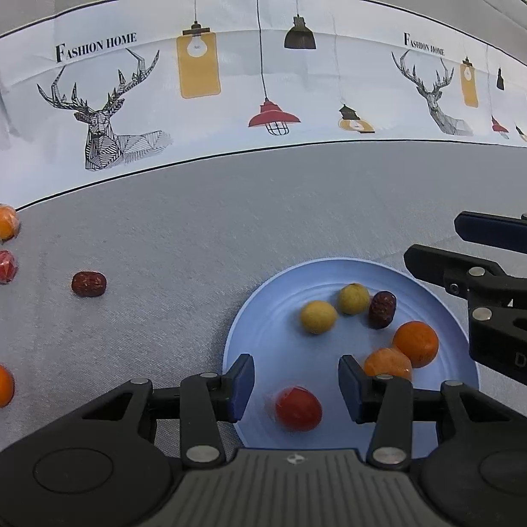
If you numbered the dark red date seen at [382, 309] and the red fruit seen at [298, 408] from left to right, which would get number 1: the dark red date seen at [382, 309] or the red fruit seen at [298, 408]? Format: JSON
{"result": "the red fruit"}

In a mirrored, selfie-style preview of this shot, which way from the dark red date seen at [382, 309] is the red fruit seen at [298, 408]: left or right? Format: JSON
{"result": "right"}

